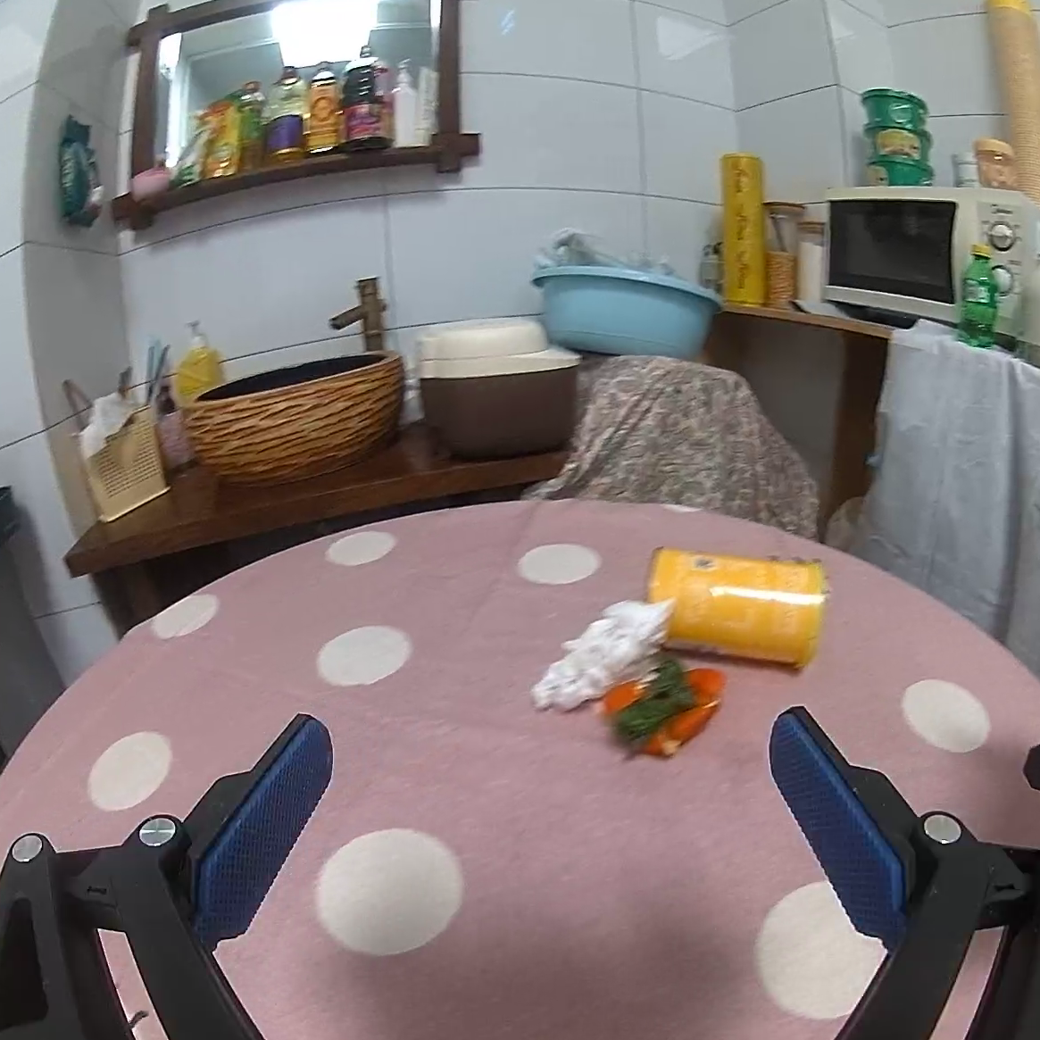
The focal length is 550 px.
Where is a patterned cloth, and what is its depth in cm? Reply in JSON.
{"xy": [665, 429], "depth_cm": 81.2}
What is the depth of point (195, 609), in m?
0.423
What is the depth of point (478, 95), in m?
0.850
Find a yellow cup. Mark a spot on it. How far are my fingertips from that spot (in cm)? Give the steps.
Where the fingertips would meet: at (550, 701), depth ≈ 13.1 cm
Yellow cup: at (739, 607), depth ≈ 31.8 cm
Forward = object depth − fingertip depth = 31.8 − 13.1 = 18.7 cm
Right of the fingertips ≈ 11.4 cm
Down from the fingertips ≈ -0.5 cm
Total distance = √(forward² + right² + down²) = √(18.7² + 11.4² + (-0.5)²) = 21.9 cm
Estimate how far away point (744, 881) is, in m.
0.208
